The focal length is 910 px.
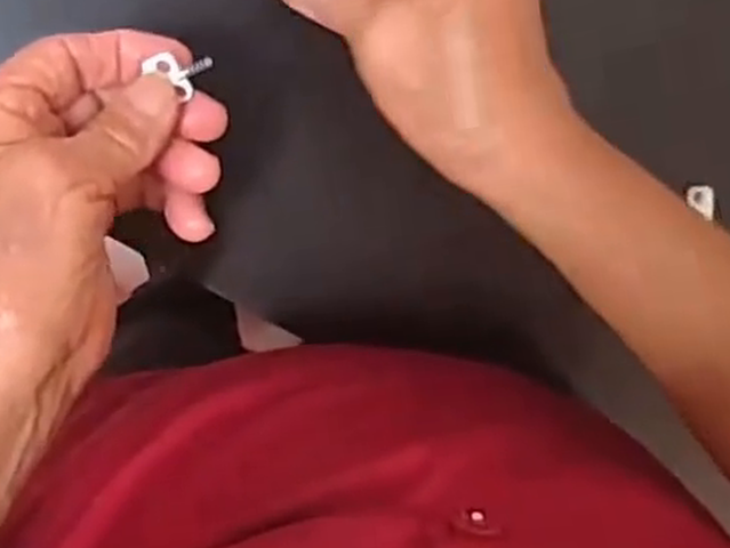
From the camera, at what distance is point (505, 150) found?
291 millimetres

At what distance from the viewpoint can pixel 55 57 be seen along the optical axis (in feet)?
0.878

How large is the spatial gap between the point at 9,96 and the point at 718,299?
218mm

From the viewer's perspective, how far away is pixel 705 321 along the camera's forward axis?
298mm

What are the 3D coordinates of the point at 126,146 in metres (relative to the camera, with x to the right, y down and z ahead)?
(-0.074, -0.039, 0.270)

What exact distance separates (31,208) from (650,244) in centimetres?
18.4

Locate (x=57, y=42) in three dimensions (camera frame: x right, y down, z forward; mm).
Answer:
(-97, -73, 269)

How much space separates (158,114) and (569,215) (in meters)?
0.131

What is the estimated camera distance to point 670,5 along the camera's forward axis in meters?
0.461

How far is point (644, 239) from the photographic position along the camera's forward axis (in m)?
0.295

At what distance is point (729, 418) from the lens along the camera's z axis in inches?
12.17

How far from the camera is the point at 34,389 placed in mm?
250

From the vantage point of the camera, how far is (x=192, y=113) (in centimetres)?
29.4

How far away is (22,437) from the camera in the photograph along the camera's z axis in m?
0.259

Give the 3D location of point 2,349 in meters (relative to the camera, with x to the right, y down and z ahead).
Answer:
(-0.100, 0.022, 0.241)
